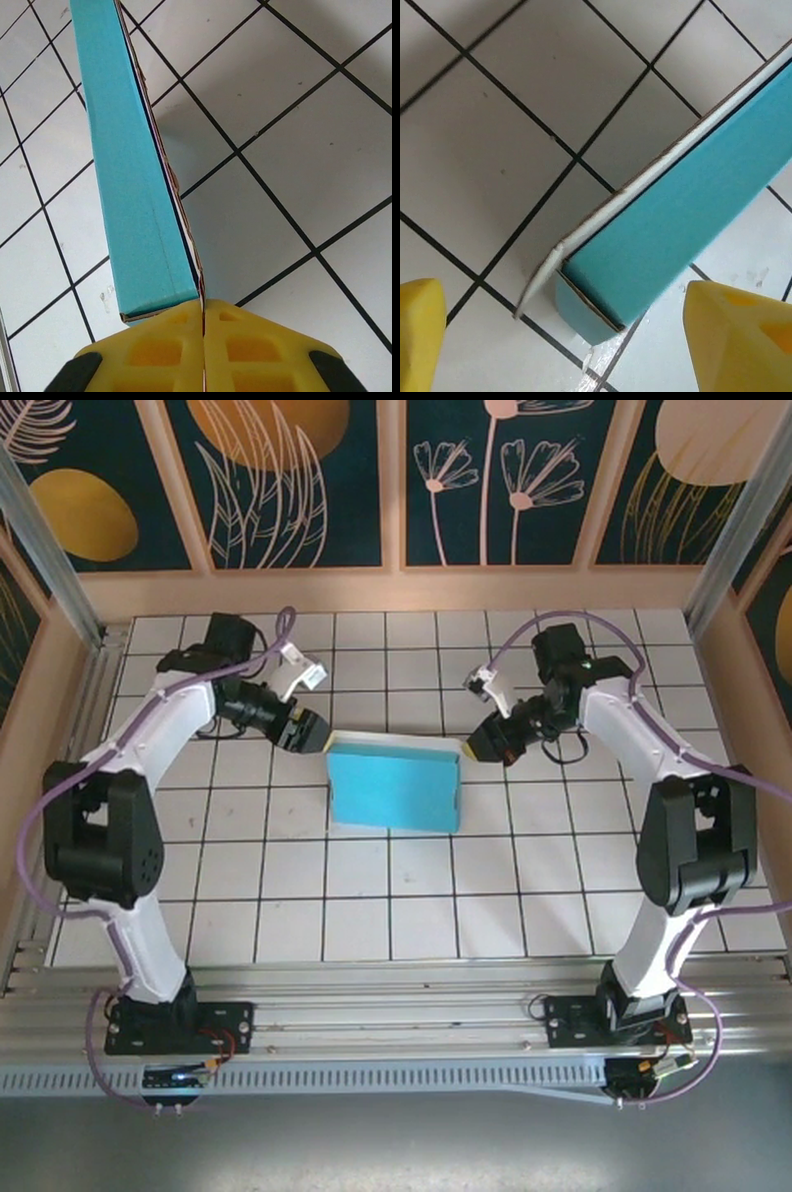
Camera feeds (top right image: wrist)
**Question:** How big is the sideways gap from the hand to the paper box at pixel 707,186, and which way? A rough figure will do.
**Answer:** 2 inches right

